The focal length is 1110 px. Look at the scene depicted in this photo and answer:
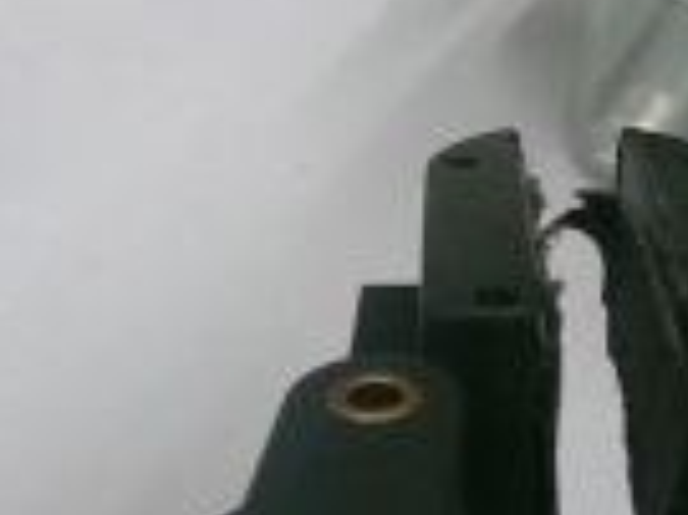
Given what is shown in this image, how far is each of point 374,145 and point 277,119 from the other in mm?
23

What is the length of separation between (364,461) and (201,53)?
0.214m

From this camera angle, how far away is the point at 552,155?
256 mm

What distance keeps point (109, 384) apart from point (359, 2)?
11.5cm

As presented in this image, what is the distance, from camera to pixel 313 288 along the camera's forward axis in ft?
0.781

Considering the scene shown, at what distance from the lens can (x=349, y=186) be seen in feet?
0.825

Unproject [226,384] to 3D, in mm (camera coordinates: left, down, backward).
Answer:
(22, 25, -227)

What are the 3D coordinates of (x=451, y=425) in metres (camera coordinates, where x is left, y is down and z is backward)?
(-0.007, 0.011, -0.071)

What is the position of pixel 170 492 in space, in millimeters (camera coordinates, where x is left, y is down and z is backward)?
(32, 44, -215)

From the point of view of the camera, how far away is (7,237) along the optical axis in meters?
0.244

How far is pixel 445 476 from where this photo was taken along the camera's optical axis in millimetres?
66

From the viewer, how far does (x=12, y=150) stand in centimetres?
25.5

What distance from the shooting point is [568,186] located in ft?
0.822

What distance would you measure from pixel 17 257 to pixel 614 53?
0.429 feet

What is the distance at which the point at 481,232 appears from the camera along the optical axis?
9.2cm

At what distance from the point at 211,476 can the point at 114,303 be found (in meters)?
0.043

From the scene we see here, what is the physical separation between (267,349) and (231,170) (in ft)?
0.149

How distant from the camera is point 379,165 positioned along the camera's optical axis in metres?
0.255
